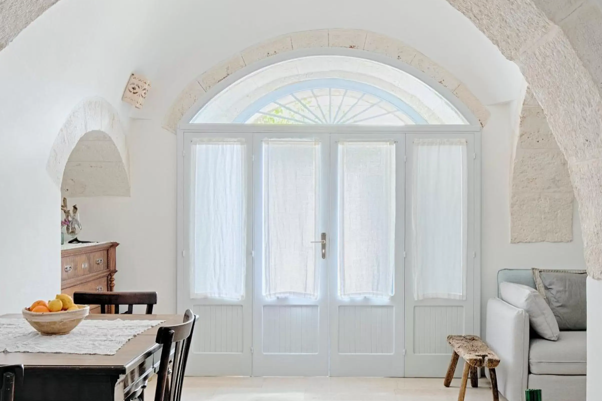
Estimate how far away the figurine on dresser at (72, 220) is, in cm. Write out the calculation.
Edge pixels: (65, 197), (67, 243)
Real size ≈ 34.0 cm
Size in the image = √((67 - 65)² + (243 - 197)²) = 46 px
Focal length ≈ 650 px
Depth = focal length · real size / size in the image = 650 · 34.0 / 46 = 480.4 cm
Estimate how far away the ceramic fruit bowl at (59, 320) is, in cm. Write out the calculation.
Edge pixels: (22, 316), (89, 313)
Real size ≈ 26.6 cm
Size in the image = √((89 - 22)² + (316 - 313)²) = 67 px
Depth = focal length · real size / size in the image = 650 · 26.6 / 67 = 258.1 cm
